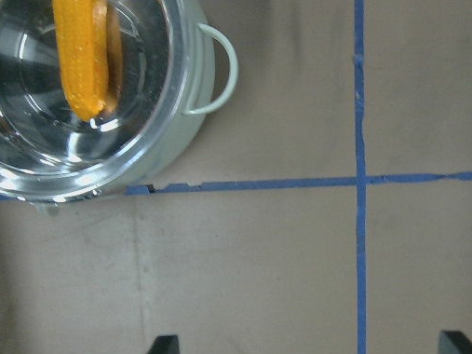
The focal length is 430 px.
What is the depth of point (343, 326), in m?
0.492
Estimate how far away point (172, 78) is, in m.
0.333
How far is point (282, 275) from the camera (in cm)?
48.5
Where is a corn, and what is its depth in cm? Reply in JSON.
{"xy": [83, 43], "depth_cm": 37.1}
